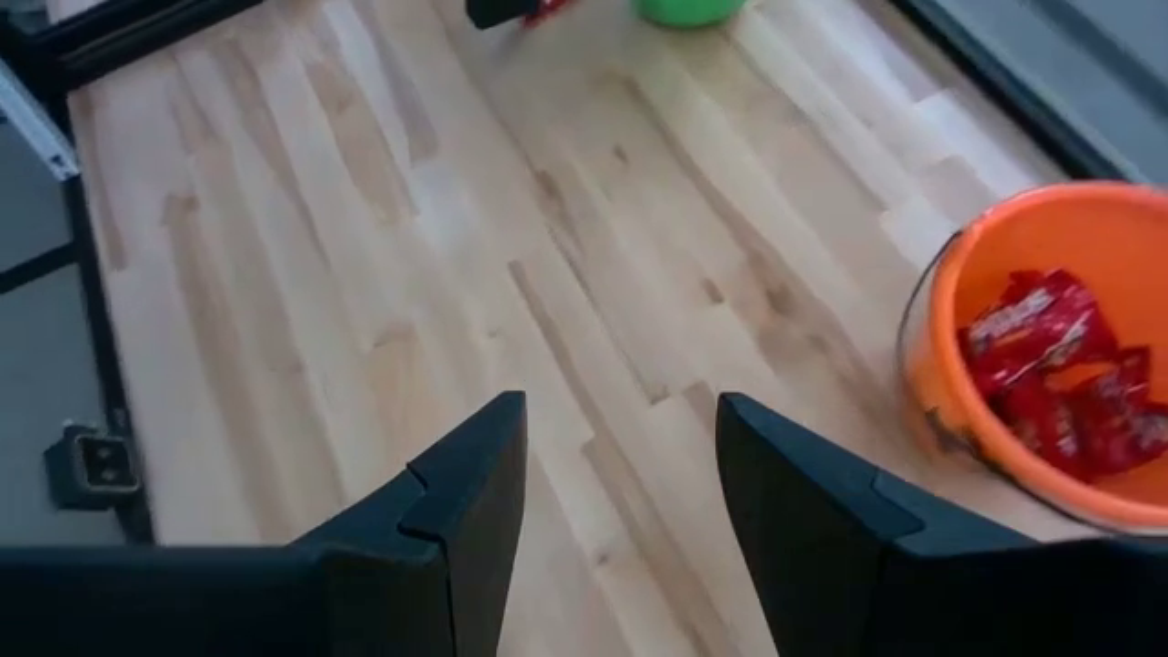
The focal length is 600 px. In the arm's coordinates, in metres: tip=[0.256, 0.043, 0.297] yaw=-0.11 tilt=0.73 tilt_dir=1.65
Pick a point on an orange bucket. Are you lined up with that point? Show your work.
Orange bucket: pixel (1081, 227)
Where the gripper would land if lowered vertically: (676, 513)
Offset right in the image ≈ 0.226 m
Offset up in the image ≈ 0.140 m
Image right, in the arm's axes = (cos(yaw), sin(yaw)) = (cos(-0.11), sin(-0.11)) = (0.994, -0.110)
Image up, in the arm's axes = (-sin(yaw), cos(yaw)) = (0.110, 0.994)
Move = offset right × image right + offset up × image up = 0.226 × (0.994, -0.110) + 0.140 × (0.110, 0.994) = (0.240, 0.114) m
Target = tip + move = (0.256, 0.043) + (0.240, 0.114) = (0.496, 0.157) m
Length of the move = √(0.240² + 0.114²) = 0.266 m
Lined up (within 0.02 m)? 0.266 ≥ 0.02, so no
